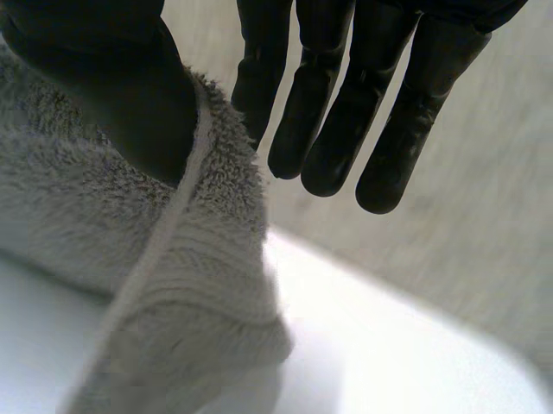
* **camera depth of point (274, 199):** 66.0 cm.
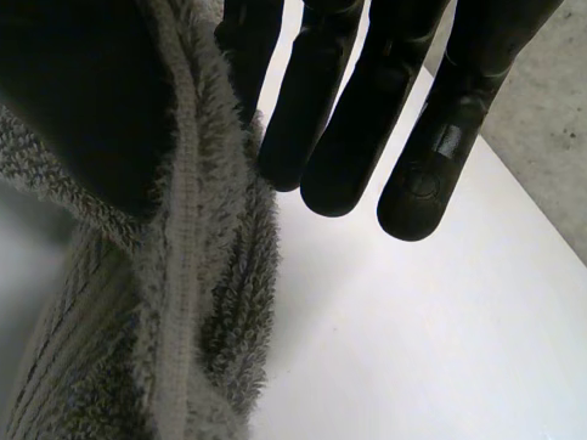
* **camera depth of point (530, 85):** 59.4 cm.
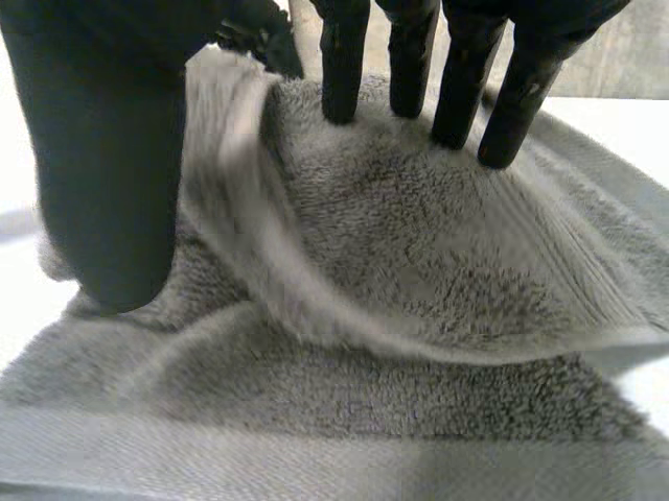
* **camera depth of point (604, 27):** 52.9 cm.
